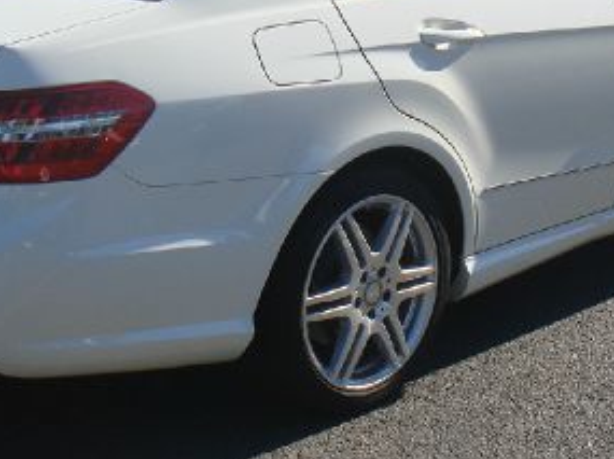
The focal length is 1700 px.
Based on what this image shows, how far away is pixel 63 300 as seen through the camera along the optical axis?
3.98 meters

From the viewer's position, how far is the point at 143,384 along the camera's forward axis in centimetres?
490

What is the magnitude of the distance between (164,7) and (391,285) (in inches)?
40.3

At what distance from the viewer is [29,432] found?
15.0 ft

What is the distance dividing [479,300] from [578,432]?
1.13 metres

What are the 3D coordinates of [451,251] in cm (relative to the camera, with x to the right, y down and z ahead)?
(41, 6, 488)

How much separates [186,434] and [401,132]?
3.23ft

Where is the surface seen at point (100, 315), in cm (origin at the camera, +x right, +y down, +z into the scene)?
(-49, 20, 405)

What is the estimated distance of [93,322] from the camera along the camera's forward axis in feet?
13.3

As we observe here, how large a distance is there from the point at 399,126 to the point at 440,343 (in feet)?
3.24

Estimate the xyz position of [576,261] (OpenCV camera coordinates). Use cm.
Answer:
(95, 11, 602)

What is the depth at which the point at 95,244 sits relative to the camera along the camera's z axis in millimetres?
3974

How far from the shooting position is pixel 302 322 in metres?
4.43

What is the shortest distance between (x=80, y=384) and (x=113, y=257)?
3.24ft

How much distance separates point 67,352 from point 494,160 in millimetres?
1473

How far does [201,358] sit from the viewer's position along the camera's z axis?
168 inches

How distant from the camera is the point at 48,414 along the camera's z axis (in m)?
4.70

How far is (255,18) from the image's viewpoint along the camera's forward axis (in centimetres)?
429
